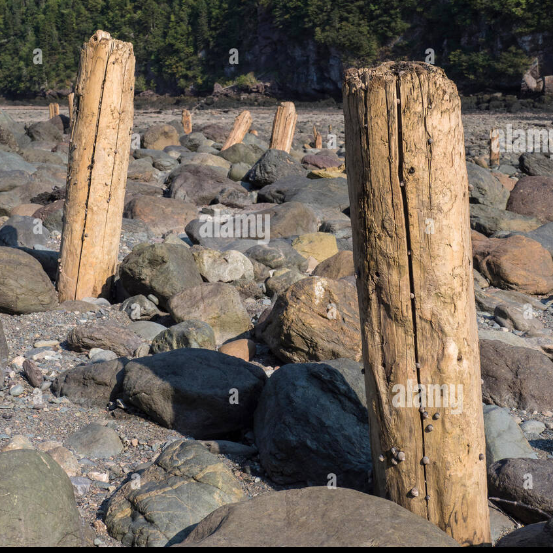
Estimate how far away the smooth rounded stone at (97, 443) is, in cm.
437.1
